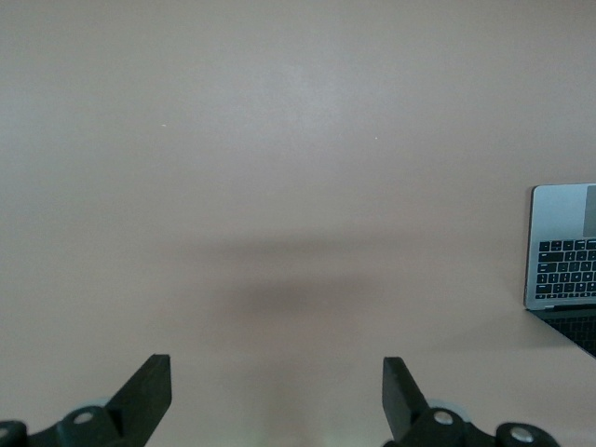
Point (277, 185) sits 22.5 in from the camera.
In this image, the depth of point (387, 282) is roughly 23.6 in.
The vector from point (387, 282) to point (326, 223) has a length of 5.7 in.
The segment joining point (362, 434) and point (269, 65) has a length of 25.6 in.
